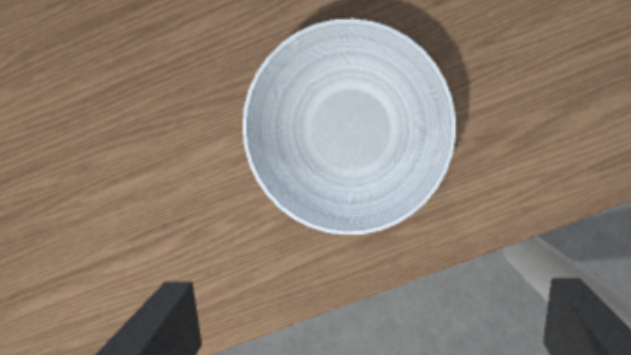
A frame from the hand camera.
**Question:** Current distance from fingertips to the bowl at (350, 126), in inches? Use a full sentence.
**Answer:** The straight-line distance between the gripper tips and the bowl at (350, 126) is 13.4 inches.

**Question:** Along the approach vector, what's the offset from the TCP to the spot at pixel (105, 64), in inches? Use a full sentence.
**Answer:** The axial distance from the jaws to the spot at pixel (105, 64) is 13.9 inches.

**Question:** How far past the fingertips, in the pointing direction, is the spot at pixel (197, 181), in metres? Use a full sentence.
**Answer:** The axial distance from the jaws to the spot at pixel (197, 181) is 0.334 metres.

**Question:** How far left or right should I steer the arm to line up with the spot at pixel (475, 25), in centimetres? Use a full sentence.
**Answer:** The off-center distance of the spot at pixel (475, 25) from the gripper centerline is 10.5 centimetres to the right.

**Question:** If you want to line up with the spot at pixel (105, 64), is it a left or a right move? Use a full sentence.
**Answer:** Relative to my fingers, the spot at pixel (105, 64) is on my left.

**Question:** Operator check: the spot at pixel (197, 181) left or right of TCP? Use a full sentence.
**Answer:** Compared with the jaws, the spot at pixel (197, 181) is off to the left.

